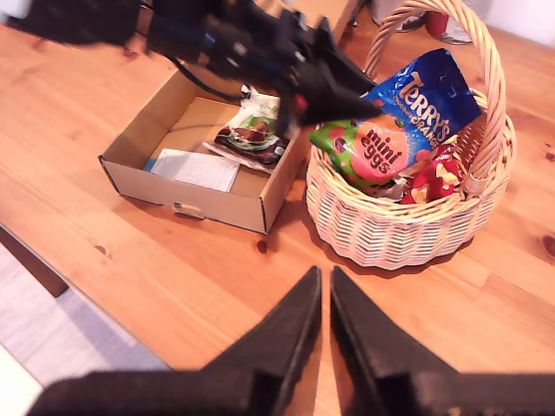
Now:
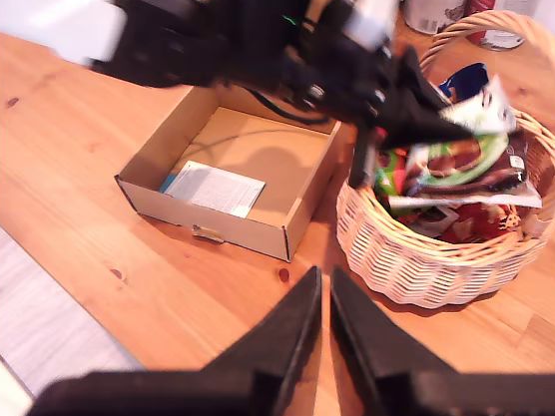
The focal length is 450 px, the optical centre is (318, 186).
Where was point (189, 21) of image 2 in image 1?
moved
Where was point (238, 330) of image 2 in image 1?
[219, 297]
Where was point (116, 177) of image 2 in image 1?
[99, 157]
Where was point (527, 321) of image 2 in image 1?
[484, 279]
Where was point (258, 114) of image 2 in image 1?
[234, 103]
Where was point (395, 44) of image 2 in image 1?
[360, 38]
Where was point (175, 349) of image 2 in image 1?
[159, 315]
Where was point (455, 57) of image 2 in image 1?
[419, 50]
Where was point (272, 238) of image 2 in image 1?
[249, 213]
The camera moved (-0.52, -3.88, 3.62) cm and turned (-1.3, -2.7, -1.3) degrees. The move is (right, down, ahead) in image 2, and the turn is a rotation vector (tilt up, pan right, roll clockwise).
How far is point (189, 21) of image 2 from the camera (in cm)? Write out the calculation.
Same point in image 1: it moved, so can't triangulate
Estimated depth ≈ 27.8 cm
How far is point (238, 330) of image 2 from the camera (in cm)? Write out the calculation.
Same point in image 1: (219, 297)
Lens distortion: small
Corrected for the turn = (219, 297) rotated by (1.3, 2.7, 1.3) degrees = (239, 283)
Shift in y = 283 − 330 = -47 px
Pixels from centre = 283 − 186 = 97 px
Depth = (focal length × move down − pixels from centre × move ahead) ÷ shift = (450 × (-3.88) − 97 × 3.62) ÷ (-47) = (-1746 − 351.14) ÷ (-47) = -2097.14 ÷ (-47) = 44.6 cm
